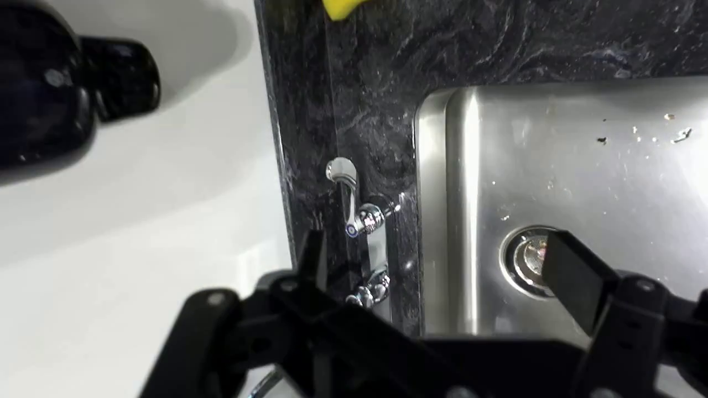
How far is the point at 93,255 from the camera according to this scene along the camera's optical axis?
0.333m

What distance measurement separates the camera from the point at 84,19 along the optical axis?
30.8cm

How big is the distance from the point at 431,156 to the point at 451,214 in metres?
0.115

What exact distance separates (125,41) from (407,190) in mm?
341

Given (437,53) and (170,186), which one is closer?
(170,186)

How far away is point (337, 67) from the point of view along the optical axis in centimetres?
52.3

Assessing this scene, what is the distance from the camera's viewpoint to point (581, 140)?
51.2cm

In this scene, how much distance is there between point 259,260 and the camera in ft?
1.591

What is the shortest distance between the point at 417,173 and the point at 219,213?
9.43 inches

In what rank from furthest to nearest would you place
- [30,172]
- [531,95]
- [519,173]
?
[519,173] → [531,95] → [30,172]

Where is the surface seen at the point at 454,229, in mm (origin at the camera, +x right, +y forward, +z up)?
(149, 615, -44)

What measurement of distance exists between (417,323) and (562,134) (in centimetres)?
31.8

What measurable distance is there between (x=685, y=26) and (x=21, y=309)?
54.8 cm

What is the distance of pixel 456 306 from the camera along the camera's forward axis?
65.8 cm

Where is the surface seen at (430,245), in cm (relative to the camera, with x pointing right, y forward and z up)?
(10.1, 56.1, -6.3)

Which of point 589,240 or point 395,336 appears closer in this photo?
point 395,336

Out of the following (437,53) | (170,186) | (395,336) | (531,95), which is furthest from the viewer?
(531,95)

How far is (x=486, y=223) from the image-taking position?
0.612m

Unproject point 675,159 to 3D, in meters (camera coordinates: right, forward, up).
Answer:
(0.358, 0.457, 0.046)

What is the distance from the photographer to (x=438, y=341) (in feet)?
0.314

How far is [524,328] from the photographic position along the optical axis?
2.098 ft

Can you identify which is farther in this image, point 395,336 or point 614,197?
point 614,197

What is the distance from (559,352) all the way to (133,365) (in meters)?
0.396
